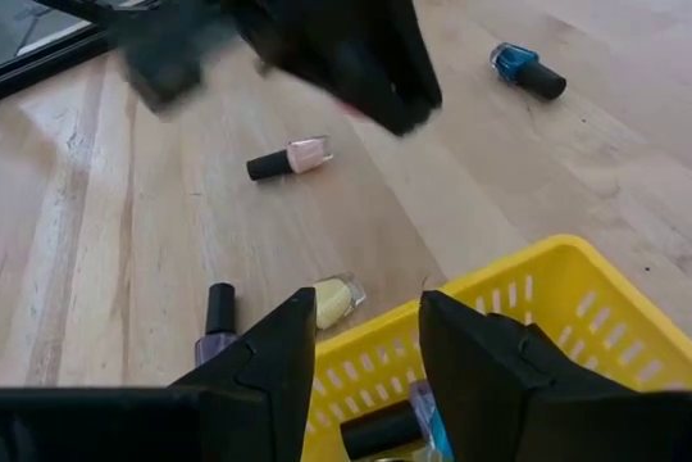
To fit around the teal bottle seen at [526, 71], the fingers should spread 1.0 inches.
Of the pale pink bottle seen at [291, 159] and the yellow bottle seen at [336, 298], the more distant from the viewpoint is the pale pink bottle.
